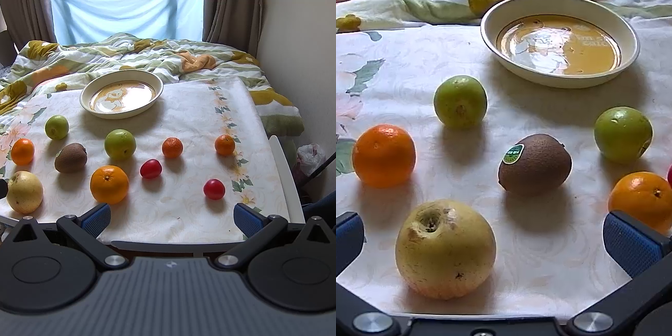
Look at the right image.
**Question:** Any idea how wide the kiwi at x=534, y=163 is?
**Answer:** 5.8 centimeters

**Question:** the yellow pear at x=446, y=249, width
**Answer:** 6.7 centimeters

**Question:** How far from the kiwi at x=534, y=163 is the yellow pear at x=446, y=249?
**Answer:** 10.7 centimeters

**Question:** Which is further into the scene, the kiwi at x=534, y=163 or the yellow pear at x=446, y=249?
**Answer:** the kiwi

